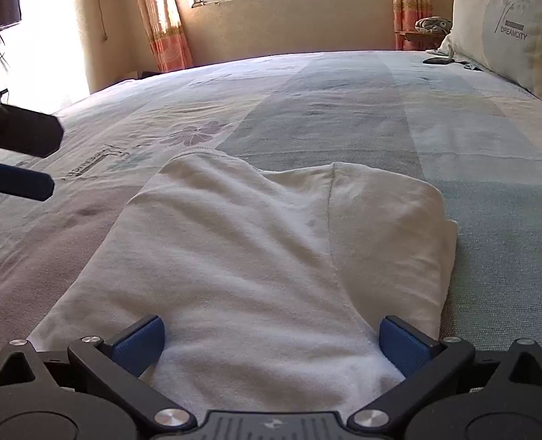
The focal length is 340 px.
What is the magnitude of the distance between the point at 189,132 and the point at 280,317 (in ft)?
1.414

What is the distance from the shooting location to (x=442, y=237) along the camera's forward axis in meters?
0.188

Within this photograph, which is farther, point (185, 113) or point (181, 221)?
point (185, 113)

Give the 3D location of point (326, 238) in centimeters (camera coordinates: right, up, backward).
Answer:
(3.1, -1.0, -18.5)

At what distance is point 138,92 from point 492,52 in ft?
3.637

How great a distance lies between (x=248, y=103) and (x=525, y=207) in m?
0.492

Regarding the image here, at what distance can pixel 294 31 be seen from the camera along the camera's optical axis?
2244mm

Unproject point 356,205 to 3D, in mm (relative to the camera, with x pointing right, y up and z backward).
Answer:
(53, 10, -206)

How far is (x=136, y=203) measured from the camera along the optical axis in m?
0.250

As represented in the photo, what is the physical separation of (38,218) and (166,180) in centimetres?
21.4

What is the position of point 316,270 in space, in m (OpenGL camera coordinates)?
(0.022, -0.025, -0.164)

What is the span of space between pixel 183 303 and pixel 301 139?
0.288 m

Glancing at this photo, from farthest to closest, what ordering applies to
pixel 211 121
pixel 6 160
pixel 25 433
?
1. pixel 6 160
2. pixel 211 121
3. pixel 25 433

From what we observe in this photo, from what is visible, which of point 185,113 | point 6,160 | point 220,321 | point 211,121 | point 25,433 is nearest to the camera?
point 25,433

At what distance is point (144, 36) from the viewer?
241.2 centimetres

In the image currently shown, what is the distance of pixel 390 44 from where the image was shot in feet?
6.884

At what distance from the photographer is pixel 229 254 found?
7.27 inches

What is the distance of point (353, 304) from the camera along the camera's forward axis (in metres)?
0.148

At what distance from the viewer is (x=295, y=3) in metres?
2.136

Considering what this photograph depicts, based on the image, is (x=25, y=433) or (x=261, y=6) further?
(x=261, y=6)

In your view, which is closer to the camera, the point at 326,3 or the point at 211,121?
the point at 211,121

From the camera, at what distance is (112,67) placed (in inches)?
93.21

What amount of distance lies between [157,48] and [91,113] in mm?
1845
